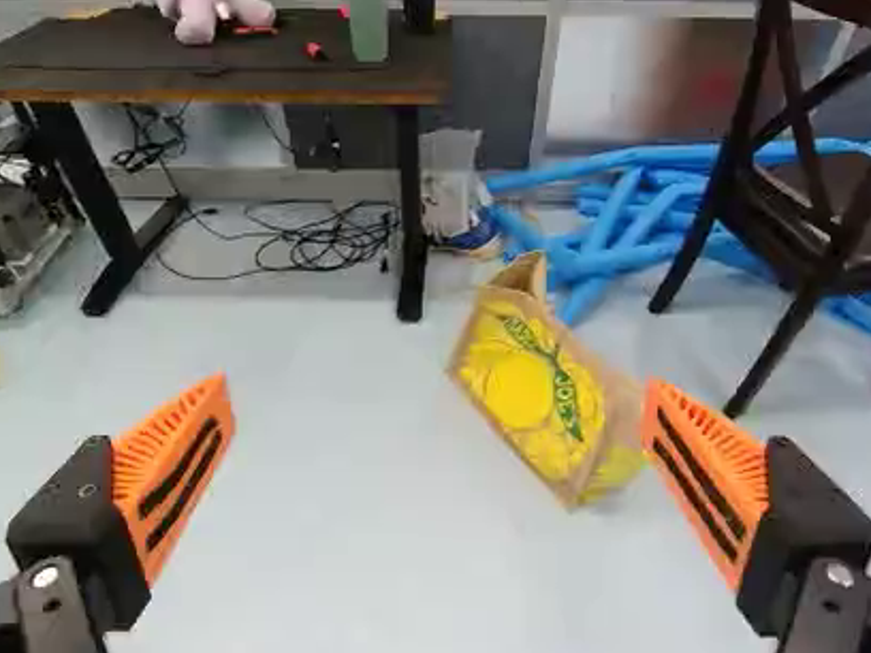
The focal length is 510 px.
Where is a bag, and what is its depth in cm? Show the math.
Pixel: (562, 408)
Opposite edges: (477, 290), (621, 484)
Size in pixels = sqrt((621 - 477)**2 + (484 - 290)**2) = 242 px
True size ~ 45.3 cm
Depth = focal length * true size / size in pixels = 510 * 45.3 / 242 = 95.5 cm
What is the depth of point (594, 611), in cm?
86.4
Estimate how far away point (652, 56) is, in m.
1.522
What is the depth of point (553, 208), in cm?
179.3
